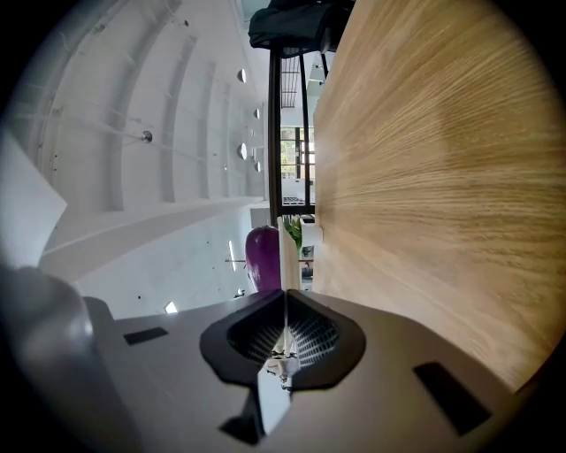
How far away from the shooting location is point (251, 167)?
19.439 ft

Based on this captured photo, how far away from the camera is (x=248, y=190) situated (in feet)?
19.983

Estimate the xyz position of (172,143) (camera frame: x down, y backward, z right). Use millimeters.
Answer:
(-1896, -2306, -2641)

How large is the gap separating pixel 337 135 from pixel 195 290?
439.1cm

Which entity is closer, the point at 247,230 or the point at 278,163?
the point at 278,163

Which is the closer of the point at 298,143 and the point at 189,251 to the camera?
the point at 189,251

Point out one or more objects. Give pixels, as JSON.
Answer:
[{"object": "eggplant", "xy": [263, 257]}]

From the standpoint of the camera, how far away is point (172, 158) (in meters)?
2.375

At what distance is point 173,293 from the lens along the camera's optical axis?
2319 mm

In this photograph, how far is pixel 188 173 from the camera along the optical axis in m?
3.065

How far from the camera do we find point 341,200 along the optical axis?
359 millimetres

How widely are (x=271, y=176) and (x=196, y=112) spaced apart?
15.160 ft

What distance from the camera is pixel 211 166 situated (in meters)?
4.183

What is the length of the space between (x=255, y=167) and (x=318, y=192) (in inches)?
240.78

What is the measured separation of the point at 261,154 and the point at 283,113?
2862 mm

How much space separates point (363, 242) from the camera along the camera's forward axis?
0.255 m

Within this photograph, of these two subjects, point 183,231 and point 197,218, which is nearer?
point 197,218

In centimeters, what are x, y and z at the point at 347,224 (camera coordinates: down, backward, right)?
(0.0, -33.0, 16.2)
